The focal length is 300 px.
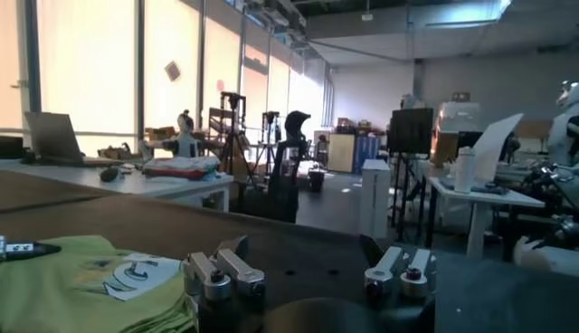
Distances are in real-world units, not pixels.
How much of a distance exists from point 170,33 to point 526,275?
5258mm

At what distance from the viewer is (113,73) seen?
3.913 meters

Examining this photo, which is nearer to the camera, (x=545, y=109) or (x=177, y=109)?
(x=177, y=109)

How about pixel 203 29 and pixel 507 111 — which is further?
pixel 507 111

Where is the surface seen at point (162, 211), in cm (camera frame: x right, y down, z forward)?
(-33.9, 10.4, 78.4)

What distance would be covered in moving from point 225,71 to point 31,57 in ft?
10.547

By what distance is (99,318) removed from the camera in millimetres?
305

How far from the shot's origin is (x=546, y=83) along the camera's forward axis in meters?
6.532

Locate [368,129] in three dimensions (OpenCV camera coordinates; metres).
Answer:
(2.017, -1.083, 7.724)

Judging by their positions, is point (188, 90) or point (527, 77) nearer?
point (188, 90)

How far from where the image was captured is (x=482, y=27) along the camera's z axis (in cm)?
576.6

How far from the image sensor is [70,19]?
3.363 meters

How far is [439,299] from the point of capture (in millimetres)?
427

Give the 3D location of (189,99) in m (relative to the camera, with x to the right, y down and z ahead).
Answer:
(-1.763, -1.246, 5.171)

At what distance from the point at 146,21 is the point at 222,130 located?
1986mm

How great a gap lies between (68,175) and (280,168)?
122.5 cm

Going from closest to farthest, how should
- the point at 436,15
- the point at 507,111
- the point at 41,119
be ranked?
the point at 41,119 < the point at 436,15 < the point at 507,111

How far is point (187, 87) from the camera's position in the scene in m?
5.098

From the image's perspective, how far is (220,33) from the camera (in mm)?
5598

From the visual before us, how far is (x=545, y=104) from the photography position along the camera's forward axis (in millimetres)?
6563

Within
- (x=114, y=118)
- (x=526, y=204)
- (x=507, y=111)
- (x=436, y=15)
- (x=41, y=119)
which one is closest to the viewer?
(x=526, y=204)

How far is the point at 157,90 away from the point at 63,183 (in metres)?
3.949

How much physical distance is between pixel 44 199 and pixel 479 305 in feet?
3.476
